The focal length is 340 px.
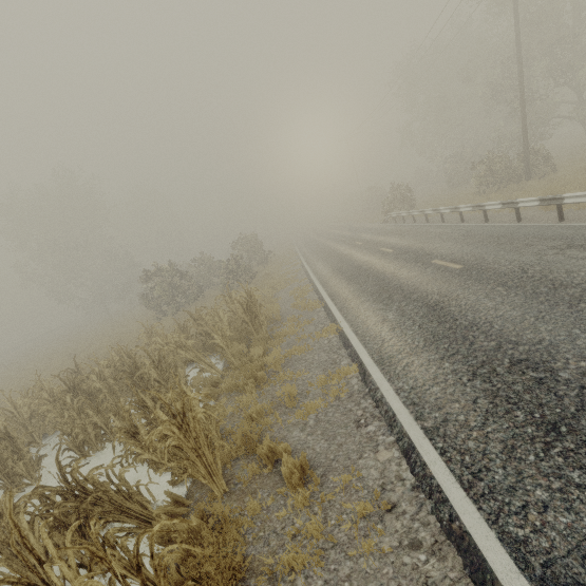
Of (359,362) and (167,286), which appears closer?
(359,362)

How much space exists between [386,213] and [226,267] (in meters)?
14.4

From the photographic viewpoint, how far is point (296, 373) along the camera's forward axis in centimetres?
755

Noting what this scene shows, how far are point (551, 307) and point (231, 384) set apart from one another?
653 centimetres

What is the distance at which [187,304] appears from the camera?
77.3 feet

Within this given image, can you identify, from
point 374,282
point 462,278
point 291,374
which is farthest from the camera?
point 374,282

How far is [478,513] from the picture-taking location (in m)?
2.96

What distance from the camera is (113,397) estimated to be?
8600 mm

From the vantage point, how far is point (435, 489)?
3399 mm

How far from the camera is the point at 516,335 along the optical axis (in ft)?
17.2

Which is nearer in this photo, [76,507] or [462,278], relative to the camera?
[76,507]

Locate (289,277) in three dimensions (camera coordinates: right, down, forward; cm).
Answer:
(-19, -94, 2087)

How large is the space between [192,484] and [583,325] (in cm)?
641

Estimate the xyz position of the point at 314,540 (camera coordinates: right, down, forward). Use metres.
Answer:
(0.22, 2.58, 3.41)

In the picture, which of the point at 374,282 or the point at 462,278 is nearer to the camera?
the point at 462,278

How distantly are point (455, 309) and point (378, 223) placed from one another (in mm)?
25506

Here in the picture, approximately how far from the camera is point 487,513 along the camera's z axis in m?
2.93

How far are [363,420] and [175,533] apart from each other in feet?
9.40

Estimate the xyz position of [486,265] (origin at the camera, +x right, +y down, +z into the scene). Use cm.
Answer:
(502, -70, 879)

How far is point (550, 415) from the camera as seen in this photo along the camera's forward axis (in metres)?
3.61

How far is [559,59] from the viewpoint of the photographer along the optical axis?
22.7 metres

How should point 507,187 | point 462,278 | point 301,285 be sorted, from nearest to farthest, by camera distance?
point 462,278, point 301,285, point 507,187
